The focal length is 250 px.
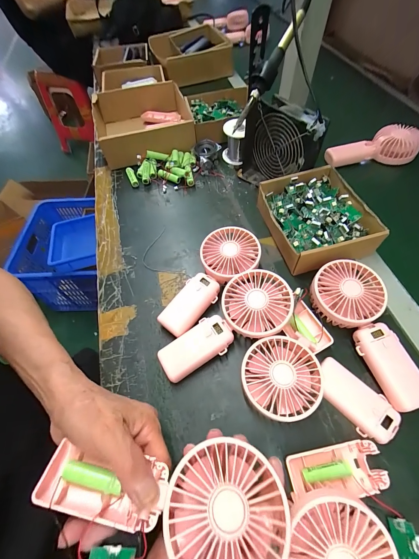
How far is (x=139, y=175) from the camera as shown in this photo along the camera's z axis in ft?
1.697

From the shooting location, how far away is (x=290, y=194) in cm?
42.0

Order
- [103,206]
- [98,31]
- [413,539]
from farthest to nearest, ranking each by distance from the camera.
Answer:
1. [98,31]
2. [103,206]
3. [413,539]

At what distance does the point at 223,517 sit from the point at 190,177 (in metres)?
0.490

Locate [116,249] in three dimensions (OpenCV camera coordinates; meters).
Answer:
(-0.160, -0.051, 0.433)

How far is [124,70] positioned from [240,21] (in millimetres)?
576

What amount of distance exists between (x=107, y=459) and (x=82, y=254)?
785 millimetres

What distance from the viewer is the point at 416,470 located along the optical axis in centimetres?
25.9

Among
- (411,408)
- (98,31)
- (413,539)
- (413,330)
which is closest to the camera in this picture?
(413,539)

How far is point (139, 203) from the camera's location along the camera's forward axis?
19.33 inches

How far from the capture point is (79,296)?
1.014 m

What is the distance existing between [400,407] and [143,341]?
31.7 cm

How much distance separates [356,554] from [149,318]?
30.9 centimetres

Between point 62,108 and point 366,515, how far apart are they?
2.209 m

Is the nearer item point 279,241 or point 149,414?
point 149,414

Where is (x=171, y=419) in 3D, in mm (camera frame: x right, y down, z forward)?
(-46, 167, 299)

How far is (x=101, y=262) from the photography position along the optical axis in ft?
1.378

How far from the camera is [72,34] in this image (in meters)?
1.033

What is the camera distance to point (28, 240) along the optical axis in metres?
1.000

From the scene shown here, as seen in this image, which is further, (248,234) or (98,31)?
(98,31)

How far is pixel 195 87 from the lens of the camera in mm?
723

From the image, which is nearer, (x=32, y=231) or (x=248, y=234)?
(x=248, y=234)

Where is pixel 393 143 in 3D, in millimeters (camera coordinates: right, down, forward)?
(362, -269, 494)
